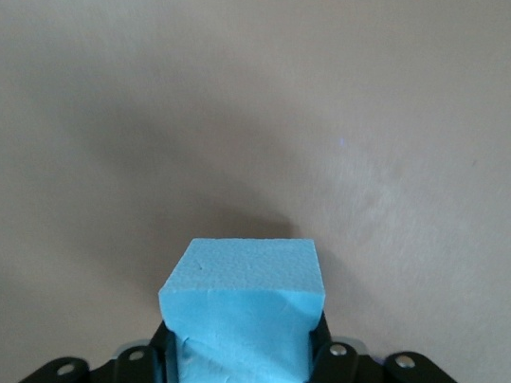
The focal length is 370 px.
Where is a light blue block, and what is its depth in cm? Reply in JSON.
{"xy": [242, 301], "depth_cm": 12.7}
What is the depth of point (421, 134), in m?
0.197
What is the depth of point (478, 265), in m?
0.202
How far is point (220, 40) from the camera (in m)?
0.195
